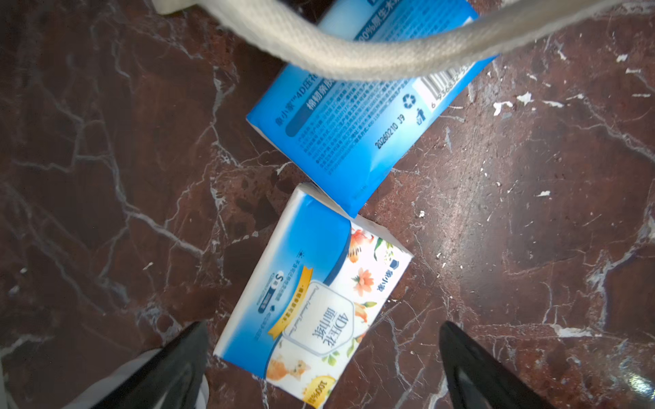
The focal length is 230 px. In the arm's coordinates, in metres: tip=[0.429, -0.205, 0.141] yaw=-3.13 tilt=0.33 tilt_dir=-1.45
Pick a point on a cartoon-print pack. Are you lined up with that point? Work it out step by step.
Cartoon-print pack: pixel (312, 311)
Where the gripper would land: (329, 273)
Gap right in the picture ~ -0.012 m
Gap up in the picture ~ -0.026 m
Picture right, in the arm's axes = (cos(yaw), sin(yaw)) = (cos(-3.13), sin(-3.13)) = (-1.000, -0.012)
Picture up, in the arm's axes = (-sin(yaw), cos(yaw)) = (0.012, -1.000)
Move = gap right * picture right + gap up * picture up = -0.012 * (-1.000, -0.012) + (-0.026) * (0.012, -1.000) = (0.012, 0.026) m
New position = tip + move = (0.429, -0.205) + (0.012, 0.026) = (0.441, -0.179) m
Length of the move = sqrt(0.012**2 + 0.026**2) = 0.029 m
Lined up (within 0.02 m)? 0.029 >= 0.02, so no
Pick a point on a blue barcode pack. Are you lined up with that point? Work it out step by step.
Blue barcode pack: pixel (355, 123)
Where the gripper would land: (329, 273)
Gap right in the picture ~ 0.015 m
Gap up in the picture ~ 0.088 m
Picture right, in the arm's axes = (cos(yaw), sin(yaw)) = (cos(-3.13), sin(-3.13)) = (-1.000, -0.012)
Picture up, in the arm's axes = (-sin(yaw), cos(yaw)) = (0.012, -1.000)
Move = gap right * picture right + gap up * picture up = 0.015 * (-1.000, -0.012) + 0.088 * (0.012, -1.000) = (-0.014, -0.088) m
New position = tip + move = (0.429, -0.205) + (-0.014, -0.088) = (0.415, -0.293) m
Length of the move = sqrt((-0.014)**2 + (-0.088)**2) = 0.089 m
Lined up (within 0.02 m)? 0.089 >= 0.02, so no
